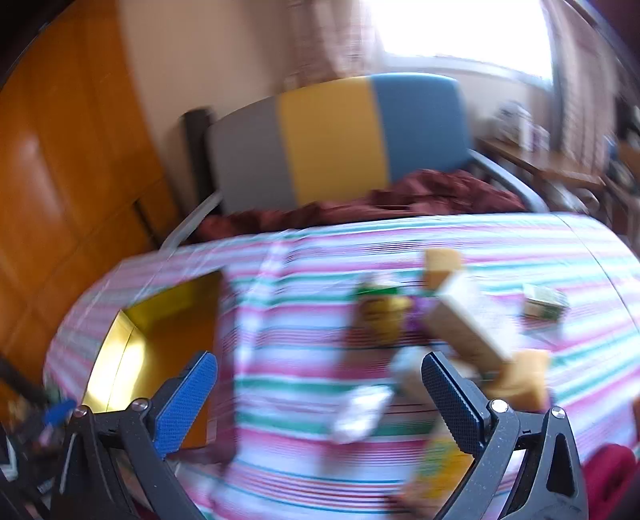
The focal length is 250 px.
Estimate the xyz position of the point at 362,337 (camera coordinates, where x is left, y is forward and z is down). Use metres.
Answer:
(-0.051, 0.279, 0.068)

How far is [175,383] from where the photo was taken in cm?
7.7

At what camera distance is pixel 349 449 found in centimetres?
18.1

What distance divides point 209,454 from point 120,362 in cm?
29.8

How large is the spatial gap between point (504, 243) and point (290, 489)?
0.471 meters

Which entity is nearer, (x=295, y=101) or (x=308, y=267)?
(x=308, y=267)

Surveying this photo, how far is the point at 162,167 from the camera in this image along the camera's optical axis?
119.3cm

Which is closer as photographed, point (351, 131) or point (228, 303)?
point (228, 303)

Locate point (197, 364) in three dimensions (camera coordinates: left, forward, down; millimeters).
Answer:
(52, 92, 36)

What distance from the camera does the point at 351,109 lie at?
0.762 meters

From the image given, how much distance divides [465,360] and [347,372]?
0.409ft

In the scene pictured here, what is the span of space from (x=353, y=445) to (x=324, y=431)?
31 mm

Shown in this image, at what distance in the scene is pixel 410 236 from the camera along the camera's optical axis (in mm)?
411

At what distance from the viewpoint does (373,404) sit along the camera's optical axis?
0.600ft

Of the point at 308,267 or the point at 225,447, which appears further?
the point at 308,267

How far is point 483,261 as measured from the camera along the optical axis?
323mm

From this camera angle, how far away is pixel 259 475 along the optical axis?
0.172 metres
